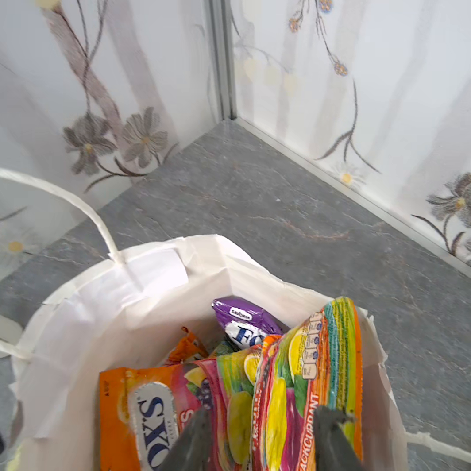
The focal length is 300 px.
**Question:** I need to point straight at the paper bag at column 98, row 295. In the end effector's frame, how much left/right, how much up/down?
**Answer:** Move the gripper 0.111 metres to the left and 0.031 metres down.

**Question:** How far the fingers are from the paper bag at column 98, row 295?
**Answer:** I'd put it at 0.164 metres.

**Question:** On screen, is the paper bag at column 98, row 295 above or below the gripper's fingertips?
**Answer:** In the shot, the paper bag at column 98, row 295 is above the gripper's fingertips.

